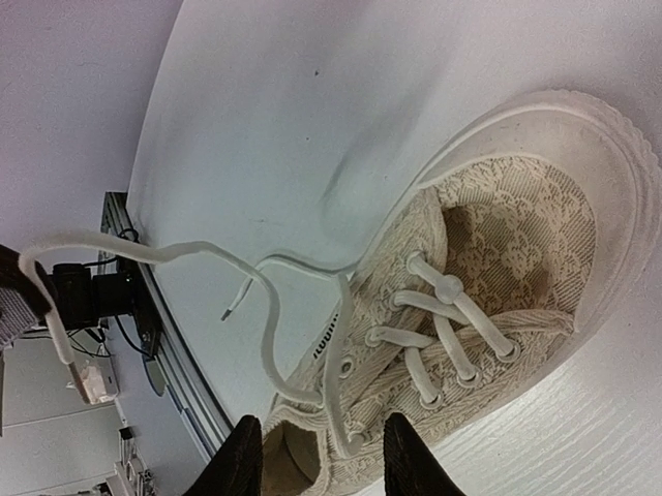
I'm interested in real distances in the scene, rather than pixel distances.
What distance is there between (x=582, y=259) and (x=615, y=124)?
0.045 m

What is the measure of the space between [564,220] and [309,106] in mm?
184

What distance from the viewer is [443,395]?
111mm

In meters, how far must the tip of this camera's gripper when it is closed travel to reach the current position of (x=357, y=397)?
0.032

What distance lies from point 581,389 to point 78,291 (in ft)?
1.714

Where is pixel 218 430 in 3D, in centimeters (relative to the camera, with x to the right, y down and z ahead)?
(-11.4, 19.7, 34.3)

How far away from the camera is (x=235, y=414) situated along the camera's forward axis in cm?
33.3

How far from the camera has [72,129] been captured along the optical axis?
43.1cm

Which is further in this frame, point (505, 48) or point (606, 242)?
point (505, 48)

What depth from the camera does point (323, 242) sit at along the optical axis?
0.230m

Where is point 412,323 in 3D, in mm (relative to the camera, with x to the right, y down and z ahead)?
(31, 26, 120)

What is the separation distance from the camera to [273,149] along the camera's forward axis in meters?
0.260

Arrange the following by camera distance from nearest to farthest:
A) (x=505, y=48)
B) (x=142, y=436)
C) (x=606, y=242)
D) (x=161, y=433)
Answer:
1. (x=606, y=242)
2. (x=505, y=48)
3. (x=161, y=433)
4. (x=142, y=436)

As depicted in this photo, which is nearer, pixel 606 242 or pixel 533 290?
pixel 606 242

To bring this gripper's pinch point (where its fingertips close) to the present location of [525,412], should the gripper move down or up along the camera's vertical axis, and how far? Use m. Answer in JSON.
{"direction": "down", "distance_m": 0.028}

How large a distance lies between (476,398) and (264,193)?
212 millimetres

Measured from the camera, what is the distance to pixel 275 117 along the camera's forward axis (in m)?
0.257

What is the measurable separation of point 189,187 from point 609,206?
1.211ft

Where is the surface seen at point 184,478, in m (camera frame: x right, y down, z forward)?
(-0.220, 0.365, 0.455)

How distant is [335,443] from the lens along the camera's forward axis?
0.121 m

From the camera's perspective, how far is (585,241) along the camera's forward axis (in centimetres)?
8.7

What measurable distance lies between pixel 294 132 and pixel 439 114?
4.35 inches

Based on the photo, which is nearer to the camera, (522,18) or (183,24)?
(522,18)

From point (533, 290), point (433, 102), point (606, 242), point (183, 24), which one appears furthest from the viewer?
point (183, 24)

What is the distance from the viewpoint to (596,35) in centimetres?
10.6

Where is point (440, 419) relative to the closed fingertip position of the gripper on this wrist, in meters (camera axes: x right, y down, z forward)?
(0.039, 0.009, 0.018)

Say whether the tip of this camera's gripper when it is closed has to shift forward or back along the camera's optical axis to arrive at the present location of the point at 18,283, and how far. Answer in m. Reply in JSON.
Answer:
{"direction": "back", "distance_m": 0.017}
